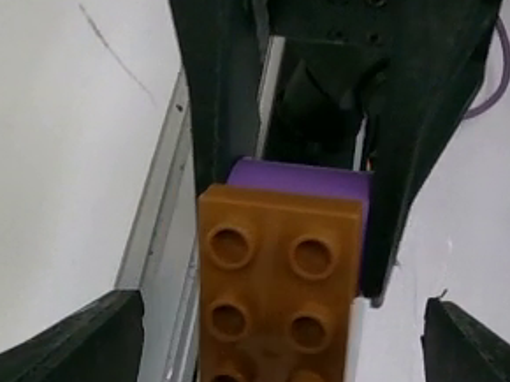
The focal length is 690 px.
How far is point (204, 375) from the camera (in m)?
0.147
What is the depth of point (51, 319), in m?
0.427
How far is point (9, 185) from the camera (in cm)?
45.1
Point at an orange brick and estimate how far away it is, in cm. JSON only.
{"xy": [280, 254], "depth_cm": 13.6}
